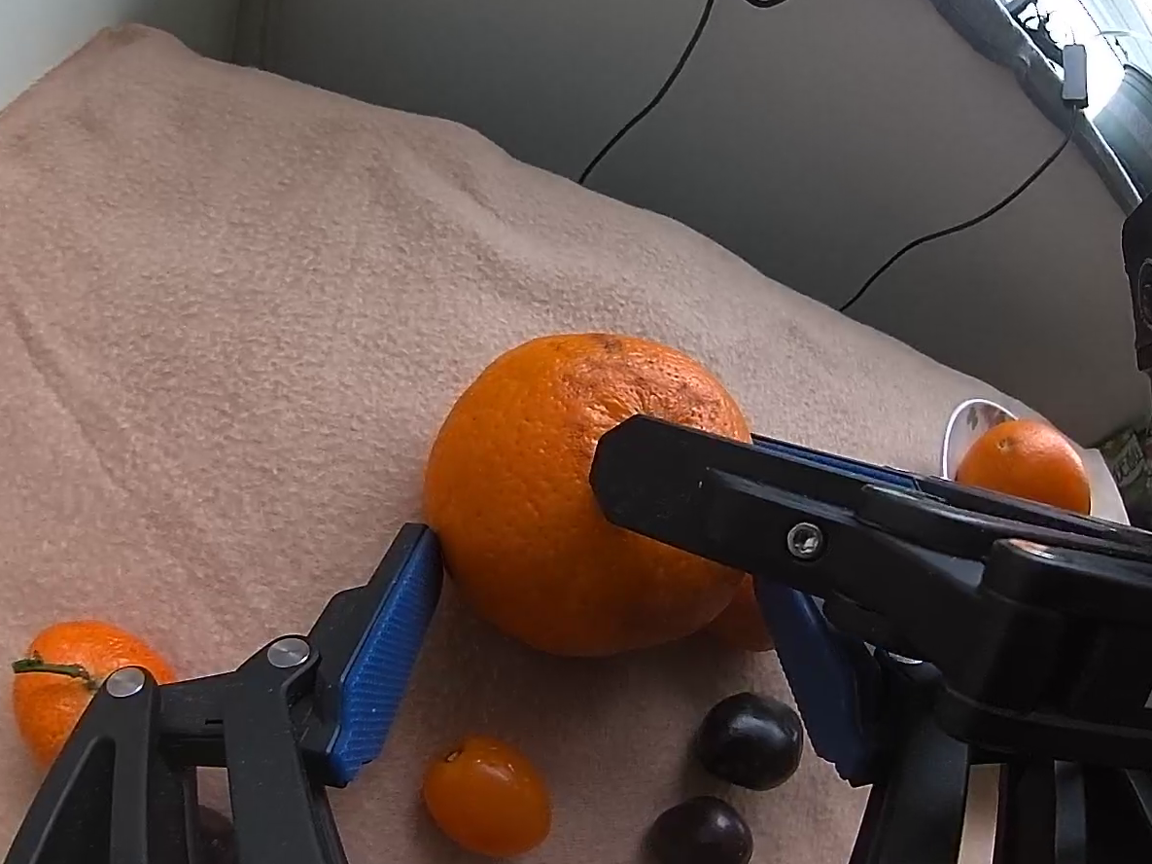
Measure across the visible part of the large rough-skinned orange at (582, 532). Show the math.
Actual size ≈ 6.5 cm
Opposite edges: (575, 655), (594, 334)
Size in the image = √((594 - 575)² + (655 - 334)²) = 322 px
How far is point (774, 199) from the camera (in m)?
0.391
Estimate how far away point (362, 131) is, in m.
0.192
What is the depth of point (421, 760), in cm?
10.4
